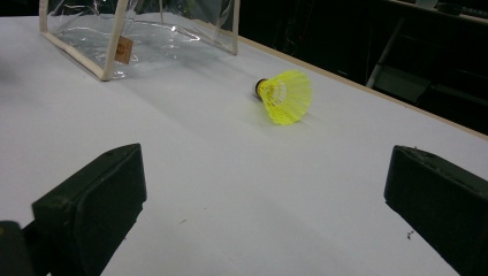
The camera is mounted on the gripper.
**Question:** Looking at this photo, which side of the small brown tag at <124, 46> holds the yellow shuttlecock, right or left?
**Answer:** right

**Question:** If the yellow shuttlecock's image x-coordinate (increasing rightward) were mistakenly reported using the small brown tag at <124, 46>'s, would the value be too large or too small?
**Answer:** too small

